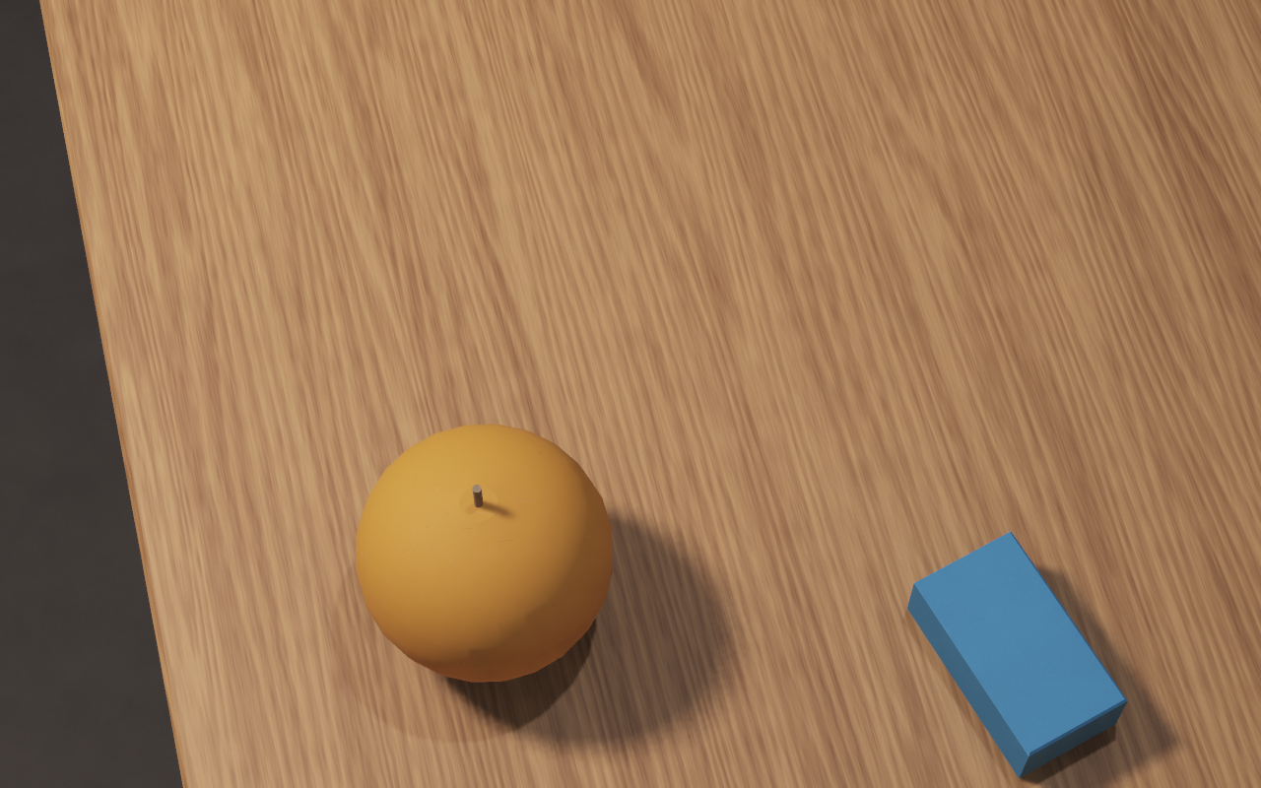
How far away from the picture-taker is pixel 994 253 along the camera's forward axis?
2.676 feet

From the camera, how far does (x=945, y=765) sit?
2.419ft

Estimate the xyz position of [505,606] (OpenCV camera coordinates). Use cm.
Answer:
(-3.5, 5.9, 69.6)

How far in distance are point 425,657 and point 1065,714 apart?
185mm

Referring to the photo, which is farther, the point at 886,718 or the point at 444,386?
the point at 444,386

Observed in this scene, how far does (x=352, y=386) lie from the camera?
2.603 ft

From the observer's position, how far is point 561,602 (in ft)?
2.309

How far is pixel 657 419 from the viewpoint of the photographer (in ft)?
2.586

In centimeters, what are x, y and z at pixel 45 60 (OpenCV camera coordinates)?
(-38.3, -21.8, 164.1)

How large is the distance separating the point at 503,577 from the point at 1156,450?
0.221 metres

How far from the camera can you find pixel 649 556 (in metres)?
0.767

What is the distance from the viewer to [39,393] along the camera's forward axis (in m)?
1.531

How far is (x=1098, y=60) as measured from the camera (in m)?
0.850

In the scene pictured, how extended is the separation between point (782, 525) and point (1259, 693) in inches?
5.94

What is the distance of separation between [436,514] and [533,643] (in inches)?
1.80

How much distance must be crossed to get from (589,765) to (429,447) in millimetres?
106

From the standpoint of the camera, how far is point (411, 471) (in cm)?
71.1

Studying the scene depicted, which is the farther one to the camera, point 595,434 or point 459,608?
point 595,434

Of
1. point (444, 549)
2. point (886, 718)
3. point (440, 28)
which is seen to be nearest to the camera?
point (444, 549)

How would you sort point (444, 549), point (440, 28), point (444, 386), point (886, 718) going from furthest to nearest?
1. point (440, 28)
2. point (444, 386)
3. point (886, 718)
4. point (444, 549)

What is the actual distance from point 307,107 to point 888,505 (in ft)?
0.780

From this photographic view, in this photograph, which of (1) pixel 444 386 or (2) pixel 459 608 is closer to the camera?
(2) pixel 459 608

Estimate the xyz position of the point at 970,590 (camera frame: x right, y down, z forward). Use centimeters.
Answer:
(10.0, 5.8, 73.9)
